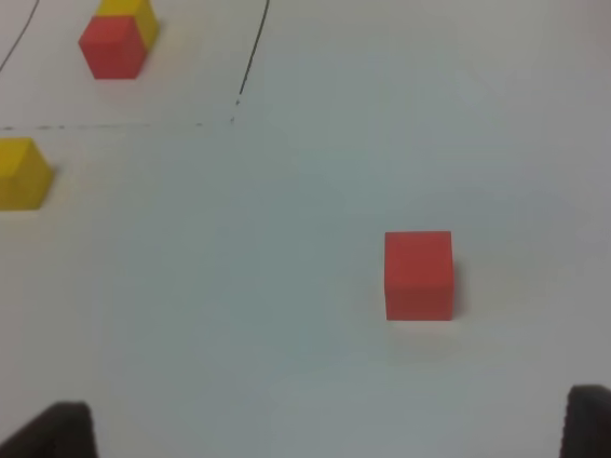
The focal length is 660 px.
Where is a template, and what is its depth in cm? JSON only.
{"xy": [182, 78], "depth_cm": 59.7}
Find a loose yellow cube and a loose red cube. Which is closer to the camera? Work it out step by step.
Loose yellow cube: pixel (11, 172), depth: about 48.7 cm
Loose red cube: pixel (420, 277), depth: about 38.4 cm
Compare the depths: 38.4 < 48.7
Answer: loose red cube
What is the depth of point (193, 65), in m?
0.607
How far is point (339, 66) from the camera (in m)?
0.581
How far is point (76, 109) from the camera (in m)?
0.585
